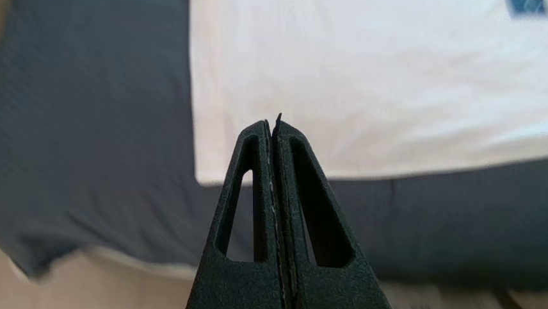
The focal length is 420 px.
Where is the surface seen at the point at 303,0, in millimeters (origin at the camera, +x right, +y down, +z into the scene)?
(27, -151, 415)

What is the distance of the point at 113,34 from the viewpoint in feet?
1.175

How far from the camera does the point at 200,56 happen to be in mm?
374

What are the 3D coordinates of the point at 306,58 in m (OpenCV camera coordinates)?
(0.029, -0.090, 0.395)

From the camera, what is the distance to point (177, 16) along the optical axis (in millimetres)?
386

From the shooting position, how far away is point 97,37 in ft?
1.157

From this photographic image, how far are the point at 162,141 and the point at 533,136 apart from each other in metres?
0.344

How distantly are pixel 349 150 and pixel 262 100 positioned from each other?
0.297 feet

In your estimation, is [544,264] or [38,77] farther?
[544,264]

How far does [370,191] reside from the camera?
394 mm

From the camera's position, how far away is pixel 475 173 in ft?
1.351

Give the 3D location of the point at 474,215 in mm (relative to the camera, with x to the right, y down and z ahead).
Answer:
(189, 58, 418)

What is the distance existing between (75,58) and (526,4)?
0.471m

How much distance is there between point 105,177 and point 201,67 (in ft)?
0.428

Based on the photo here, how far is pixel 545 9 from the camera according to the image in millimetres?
482

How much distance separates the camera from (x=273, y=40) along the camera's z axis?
1.286ft

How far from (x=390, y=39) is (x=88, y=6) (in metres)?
0.288

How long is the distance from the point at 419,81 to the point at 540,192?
0.154 metres

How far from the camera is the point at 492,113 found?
0.420 metres
